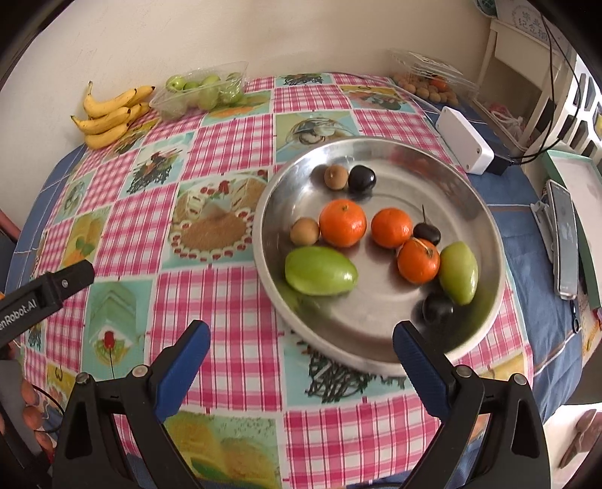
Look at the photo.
what is distance of the desk seen at (233, 301) to the camera
Roughly is fine. -> ~19 centimeters
distance camera the loose fruits seen at (342, 223)
Roughly is fine. -> ~18 centimeters
From the camera, how far is the metal plate seen at (485, 226)? Roughly is fine. -> ~18 centimeters
Along the viewing direction, how far away is the white box seen at (465, 141)? Roughly is fine. -> ~23 centimeters
Looking at this photo, is point (433, 88) or point (231, 151) farther from where the picture was taken? -> point (433, 88)
